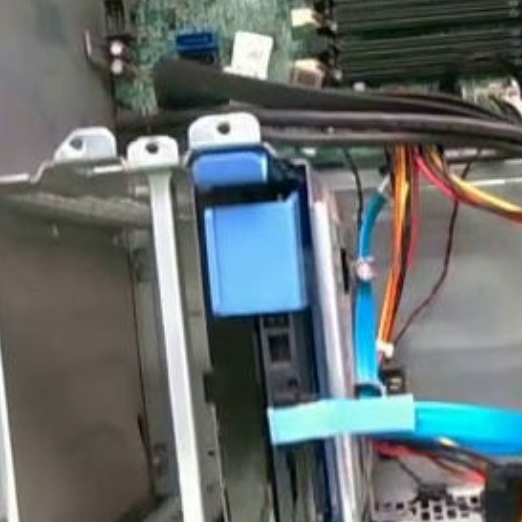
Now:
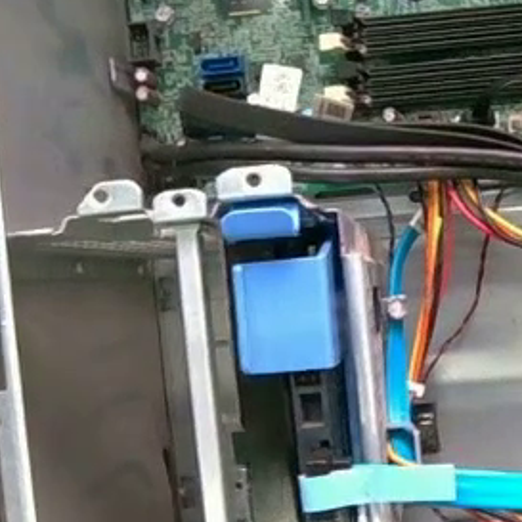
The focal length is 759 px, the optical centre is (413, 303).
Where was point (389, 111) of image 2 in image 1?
[359, 85]
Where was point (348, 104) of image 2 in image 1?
[318, 74]
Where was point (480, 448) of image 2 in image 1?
hidden
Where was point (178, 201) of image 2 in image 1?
[151, 149]
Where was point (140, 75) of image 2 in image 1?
[115, 49]
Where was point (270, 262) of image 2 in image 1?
[240, 207]
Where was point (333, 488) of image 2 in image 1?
[300, 420]
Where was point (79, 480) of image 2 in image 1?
[54, 435]
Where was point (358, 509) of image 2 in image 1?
[324, 445]
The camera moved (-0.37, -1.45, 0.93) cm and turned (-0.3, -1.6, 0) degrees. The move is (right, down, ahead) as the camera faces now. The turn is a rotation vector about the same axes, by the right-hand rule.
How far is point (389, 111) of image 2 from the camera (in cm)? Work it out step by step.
Same point in image 1: (359, 85)
Lens distortion: small
With the camera's turn undone = (359, 85) rotated by (0.3, 1.6, 0) degrees = (380, 81)
Parallax in y = 81 − 111 = -30 px
Pixels from centre = 81 − 303 = -222 px
Depth = (focal length × move down − pixels from centre × move ahead) / parallax = (759 × (-1.45) − (-222) × 0.93) / (-30) = (-1100.55 − (-206.46)) / (-30) = -894.09 / (-30) = 29.8 cm
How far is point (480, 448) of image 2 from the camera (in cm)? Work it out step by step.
Same point in image 1: hidden, so can't triangulate
Estimated depth ≈ 33.4 cm
